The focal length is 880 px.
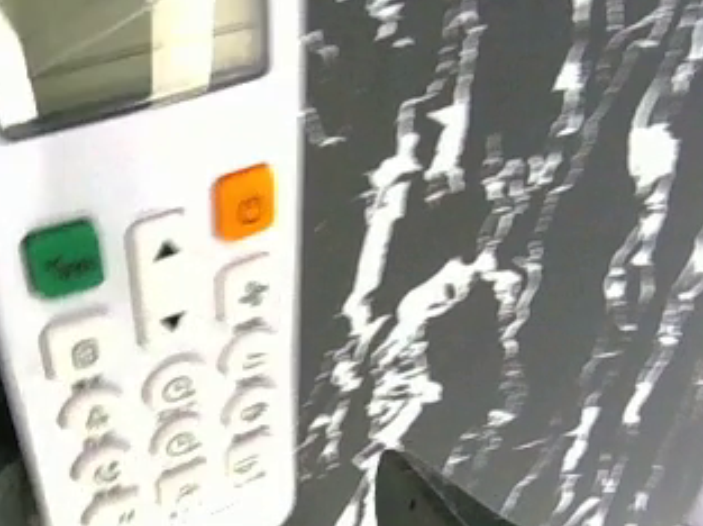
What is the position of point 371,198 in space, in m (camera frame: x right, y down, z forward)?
(0.003, -0.012, 0.178)

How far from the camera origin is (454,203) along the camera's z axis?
0.199m

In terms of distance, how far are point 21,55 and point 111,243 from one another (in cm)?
2.7

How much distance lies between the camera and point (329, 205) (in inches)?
6.71

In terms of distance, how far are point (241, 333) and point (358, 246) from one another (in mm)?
50

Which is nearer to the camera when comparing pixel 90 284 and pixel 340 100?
pixel 90 284

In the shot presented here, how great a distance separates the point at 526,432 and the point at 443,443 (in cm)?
4.5

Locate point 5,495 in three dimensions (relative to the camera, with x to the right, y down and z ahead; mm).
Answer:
(-52, 35, 124)

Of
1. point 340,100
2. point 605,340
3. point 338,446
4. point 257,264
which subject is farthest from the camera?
point 605,340

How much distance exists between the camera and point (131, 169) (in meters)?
0.115

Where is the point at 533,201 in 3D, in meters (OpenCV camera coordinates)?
(0.042, -0.014, 0.220)

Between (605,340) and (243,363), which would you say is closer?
(243,363)

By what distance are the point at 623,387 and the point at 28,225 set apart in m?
0.251

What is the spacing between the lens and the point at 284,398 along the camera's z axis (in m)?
0.152

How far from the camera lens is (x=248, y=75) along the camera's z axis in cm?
12.1

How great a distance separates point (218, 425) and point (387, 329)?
0.217 feet

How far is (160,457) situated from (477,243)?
0.327 feet

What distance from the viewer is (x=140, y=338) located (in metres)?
0.126

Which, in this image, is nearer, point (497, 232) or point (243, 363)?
point (243, 363)

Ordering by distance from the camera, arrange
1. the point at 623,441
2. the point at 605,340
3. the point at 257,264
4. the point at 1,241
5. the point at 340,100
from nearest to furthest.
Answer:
the point at 1,241
the point at 257,264
the point at 340,100
the point at 605,340
the point at 623,441

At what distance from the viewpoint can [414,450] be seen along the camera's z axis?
237 millimetres

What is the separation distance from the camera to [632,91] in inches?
8.97

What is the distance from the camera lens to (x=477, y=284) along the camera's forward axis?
0.722 feet
